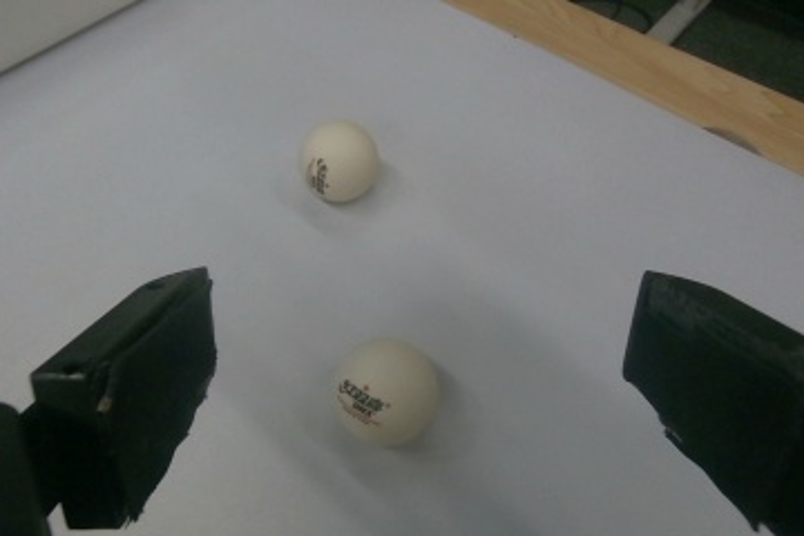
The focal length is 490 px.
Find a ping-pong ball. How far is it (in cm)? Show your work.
Location: (385, 378)
Edges: (386, 340), (386, 445)
Apparent span = 445 - 340 = 105 px
Physical span ≈ 3.7 cm
Depth = focal length * physical span / apparent span = 490 * 3.7 / 105 = 17.3 cm
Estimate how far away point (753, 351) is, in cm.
6.4
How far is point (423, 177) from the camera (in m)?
0.268
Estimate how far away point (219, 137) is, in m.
0.279
